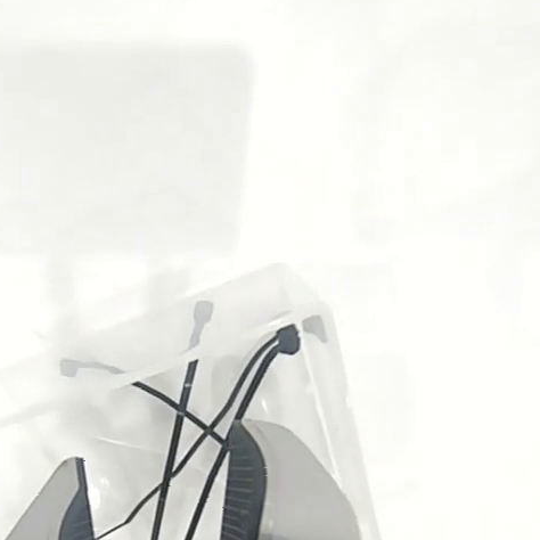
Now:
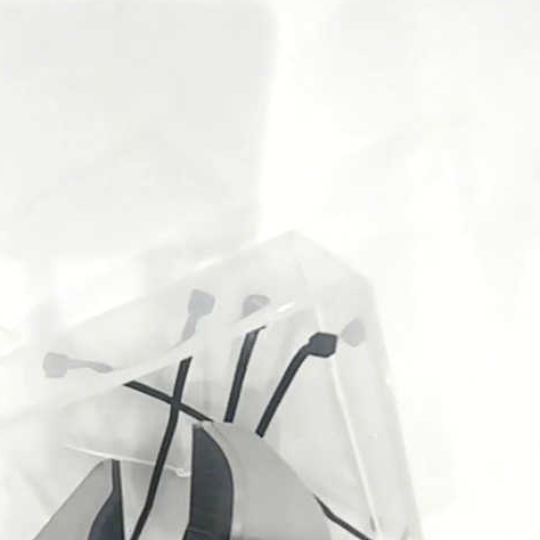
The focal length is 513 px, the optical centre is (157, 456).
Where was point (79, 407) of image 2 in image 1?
[96, 400]
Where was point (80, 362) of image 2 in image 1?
[91, 365]
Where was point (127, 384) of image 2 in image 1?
[133, 384]
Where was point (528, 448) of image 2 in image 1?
[464, 446]
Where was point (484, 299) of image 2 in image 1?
[426, 322]
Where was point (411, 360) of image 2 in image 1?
[369, 370]
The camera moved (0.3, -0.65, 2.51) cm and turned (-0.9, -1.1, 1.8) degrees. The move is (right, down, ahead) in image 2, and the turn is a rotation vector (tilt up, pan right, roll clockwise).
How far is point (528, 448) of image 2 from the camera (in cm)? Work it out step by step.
In image 1: (464, 446)
Lens distortion: small
With the camera's turn undone = (464, 446) rotated by (0.9, 1.1, -1.8) degrees = (477, 428)
Shift in x = 477 − 528 = -51 px
Pixels from centre = 477 − 157 = 320 px
Depth = (focal length × move right − pixels from centre × move ahead) / shift = (513 × 0.3 − 320 × 2.51) / (-51) = (153.9 − 803.2) / (-51) = -649.3 / (-51) = 12.7 cm
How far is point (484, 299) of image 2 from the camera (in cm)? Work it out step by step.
In image 1: (426, 322)
Lens distortion: small
With the camera's turn undone = (426, 322) rotated by (0.9, 1.1, -1.8) degrees = (435, 303)
Shift in x = 435 − 484 = -49 px
Pixels from centre = 435 − 157 = 278 px
Depth = (focal length × move right − pixels from centre × move ahead) / shift = (513 × 0.3 − 278 × 2.51) / (-49) = (153.9 − 697.78) / (-49) = -543.88 / (-49) = 11.1 cm
